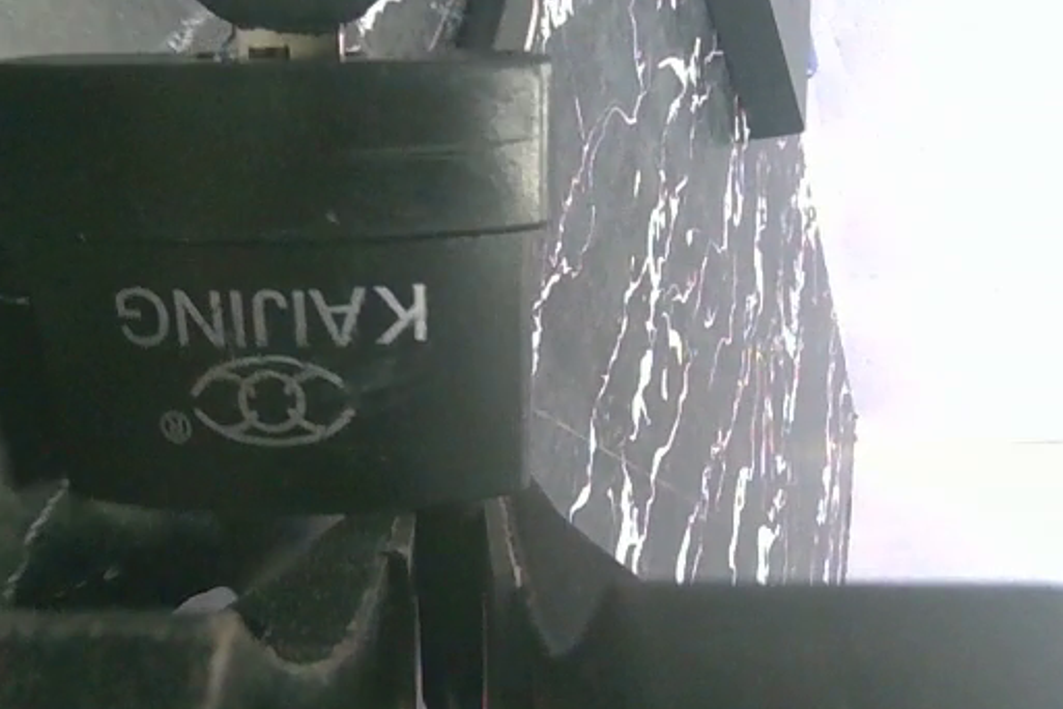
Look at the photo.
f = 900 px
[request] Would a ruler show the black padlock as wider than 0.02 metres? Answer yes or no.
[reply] Yes
